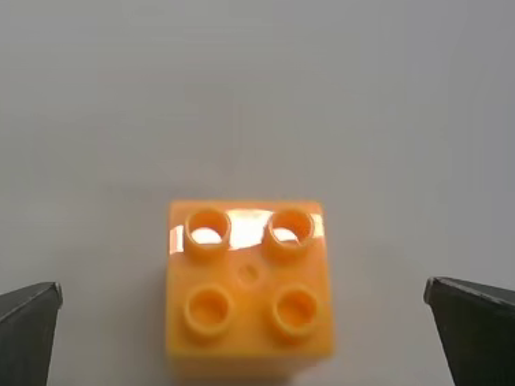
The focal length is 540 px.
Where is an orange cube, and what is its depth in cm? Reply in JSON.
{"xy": [249, 315], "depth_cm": 10.2}
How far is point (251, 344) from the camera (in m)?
0.101
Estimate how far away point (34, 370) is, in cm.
8.6
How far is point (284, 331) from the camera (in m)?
0.098
